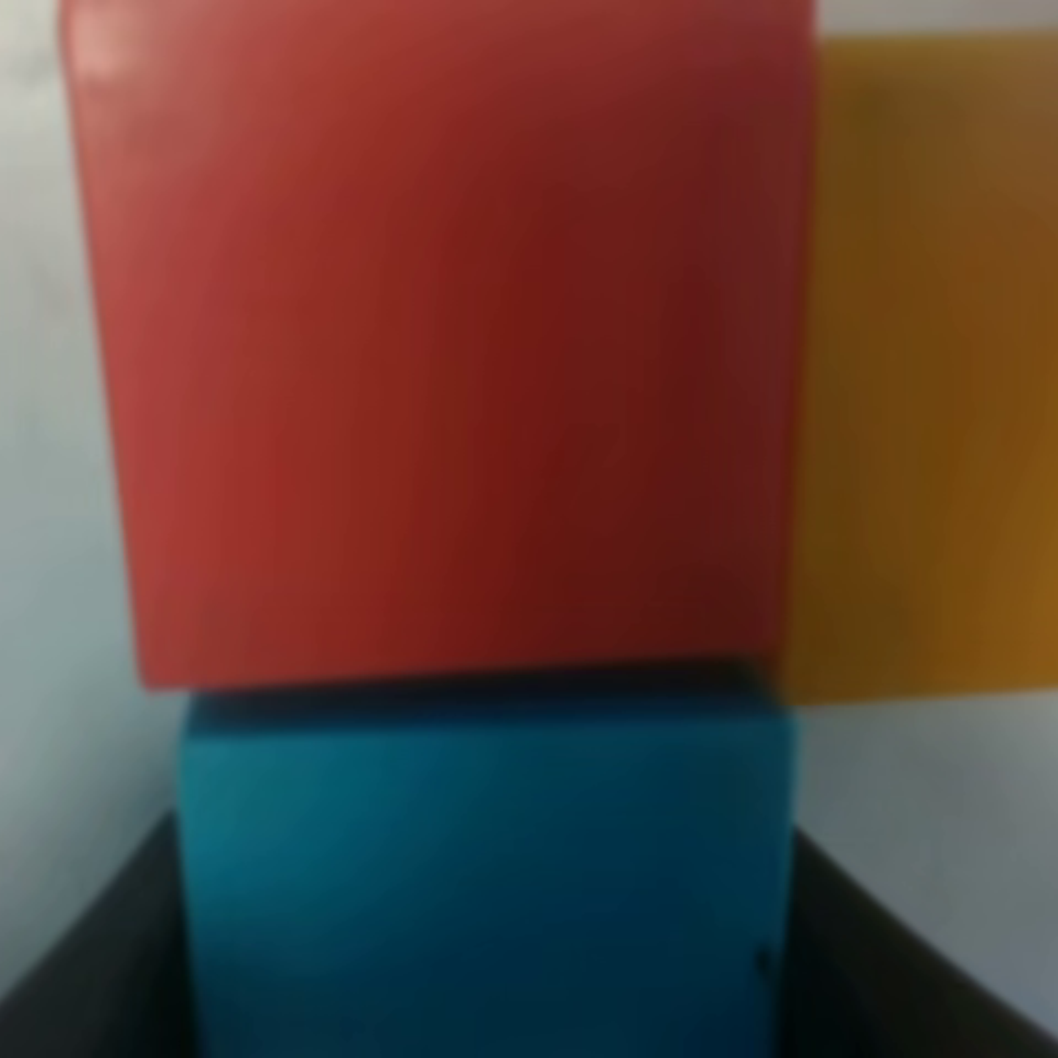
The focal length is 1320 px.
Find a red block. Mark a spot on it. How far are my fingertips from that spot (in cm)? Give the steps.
Where the fingertips would meet: at (448, 878), depth ≈ 12.0 cm
Red block: at (448, 265), depth ≈ 8.2 cm
Ahead = object depth - fingertip depth = 8.2 - 12.0 = -3.8 cm
Right of the fingertips ≈ -0.1 cm
Down from the fingertips ≈ -4.8 cm
Distance = √(ahead² + right² + down²) = √((-3.8)² + (-0.1)² + (-4.8)²) = 6.1 cm
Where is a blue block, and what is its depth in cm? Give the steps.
Location: (516, 869)
Opposite edges: (184, 868), (787, 868)
Size in pixels = 787 - 184 = 603 px
True size ≈ 4.2 cm
Distance from the camera = focal length × true size / size in pixels = 1320 × 4.2 / 603 = 9.2 cm
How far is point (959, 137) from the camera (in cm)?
10.5
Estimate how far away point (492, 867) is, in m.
0.09
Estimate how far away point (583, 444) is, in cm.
8.7
